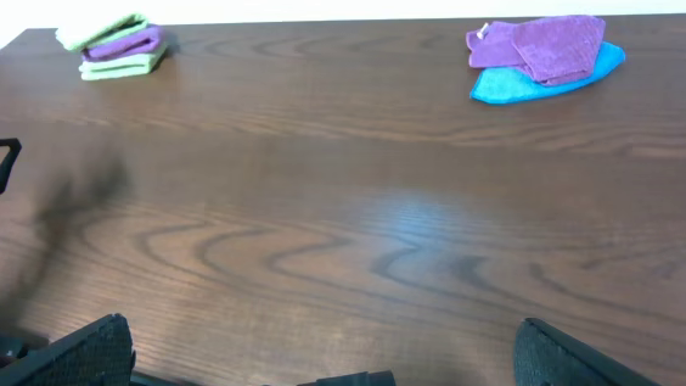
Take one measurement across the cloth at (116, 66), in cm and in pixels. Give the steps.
Real size ≈ 17.4 cm
Edge pixels: (82, 75), (161, 56)
Size in pixels = sqrt((161 - 82)^2 + (75 - 56)^2) = 81 px
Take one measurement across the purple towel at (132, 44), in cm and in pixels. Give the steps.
Real size ≈ 16.0 cm
Edge pixels: (88, 60), (162, 34)
Size in pixels = sqrt((162 - 88)^2 + (60 - 34)^2) = 78 px
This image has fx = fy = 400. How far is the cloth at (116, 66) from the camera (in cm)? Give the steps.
Distance from the camera = focal length * real size / size in pixels = 400 * 17.4 / 81 = 85.9 cm
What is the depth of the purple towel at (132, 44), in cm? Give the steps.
Distance from the camera = focal length * real size / size in pixels = 400 * 16.0 / 78 = 82.1 cm
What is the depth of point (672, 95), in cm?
55.8
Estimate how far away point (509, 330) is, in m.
0.402
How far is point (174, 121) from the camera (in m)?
0.700
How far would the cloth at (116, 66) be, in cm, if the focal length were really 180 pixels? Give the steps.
Distance from the camera = focal length * real size / size in pixels = 180 * 17.4 / 81 = 38.7 cm
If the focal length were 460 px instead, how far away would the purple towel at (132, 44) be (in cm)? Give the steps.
Distance from the camera = focal length * real size / size in pixels = 460 * 16.0 / 78 = 94.4 cm
